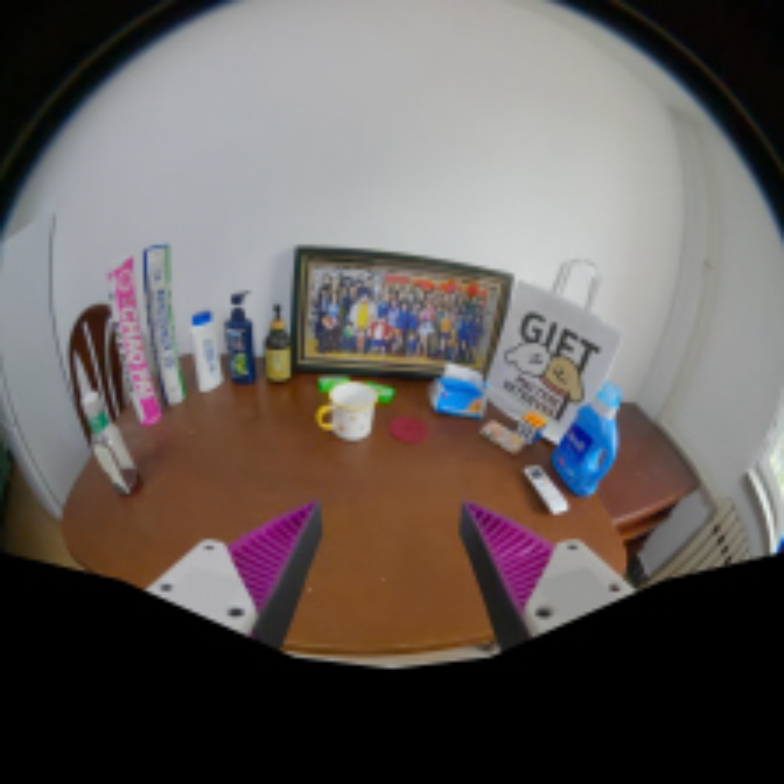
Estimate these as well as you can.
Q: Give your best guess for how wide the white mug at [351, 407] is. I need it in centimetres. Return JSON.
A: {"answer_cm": 9}
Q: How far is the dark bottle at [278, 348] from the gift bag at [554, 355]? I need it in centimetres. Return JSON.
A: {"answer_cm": 67}
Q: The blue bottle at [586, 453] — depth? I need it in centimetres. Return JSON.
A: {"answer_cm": 54}
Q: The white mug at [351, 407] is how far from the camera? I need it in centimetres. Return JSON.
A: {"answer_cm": 58}
